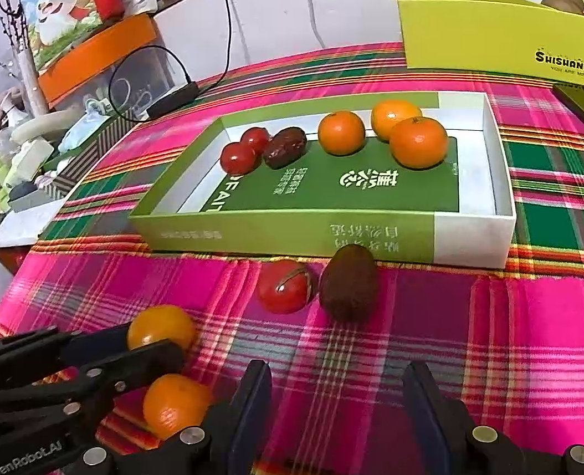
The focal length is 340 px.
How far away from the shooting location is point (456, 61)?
1.137ft

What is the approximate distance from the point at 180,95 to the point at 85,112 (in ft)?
0.917

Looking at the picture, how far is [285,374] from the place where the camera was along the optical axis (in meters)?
0.151

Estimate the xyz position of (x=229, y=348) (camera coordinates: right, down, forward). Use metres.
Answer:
(-0.034, 0.057, 0.171)

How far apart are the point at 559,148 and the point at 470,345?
0.193 m

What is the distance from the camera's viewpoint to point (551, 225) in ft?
0.515

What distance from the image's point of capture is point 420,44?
352 millimetres

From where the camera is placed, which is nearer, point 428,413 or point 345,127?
point 428,413

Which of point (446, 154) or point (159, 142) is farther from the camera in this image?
point (159, 142)

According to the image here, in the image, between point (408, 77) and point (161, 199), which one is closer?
point (161, 199)

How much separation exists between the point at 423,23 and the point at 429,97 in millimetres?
181

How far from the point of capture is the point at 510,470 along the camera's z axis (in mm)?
49

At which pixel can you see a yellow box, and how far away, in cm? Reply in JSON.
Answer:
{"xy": [503, 36], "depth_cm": 29.2}

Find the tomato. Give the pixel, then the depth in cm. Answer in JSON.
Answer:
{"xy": [284, 286], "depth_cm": 16.3}

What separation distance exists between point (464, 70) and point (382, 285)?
13.37 inches

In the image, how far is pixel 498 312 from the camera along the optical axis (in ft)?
0.441

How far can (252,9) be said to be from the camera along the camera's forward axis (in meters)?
0.582

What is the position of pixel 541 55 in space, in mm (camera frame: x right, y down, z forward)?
(281, -232, 283)

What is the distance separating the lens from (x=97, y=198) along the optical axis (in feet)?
1.293
